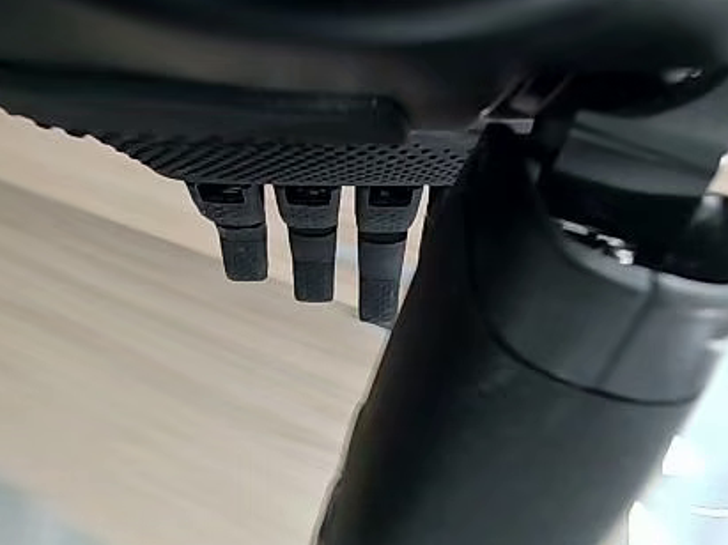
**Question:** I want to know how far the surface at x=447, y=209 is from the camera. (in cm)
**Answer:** 6.2 cm

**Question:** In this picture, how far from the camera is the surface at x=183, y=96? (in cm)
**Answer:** 5.6 cm

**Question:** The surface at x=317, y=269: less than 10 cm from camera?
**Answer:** no

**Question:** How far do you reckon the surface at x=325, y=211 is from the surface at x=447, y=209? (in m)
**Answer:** 0.081 m

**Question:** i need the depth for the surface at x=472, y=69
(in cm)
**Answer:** 5.0 cm

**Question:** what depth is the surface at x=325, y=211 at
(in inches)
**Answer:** 5.5 in

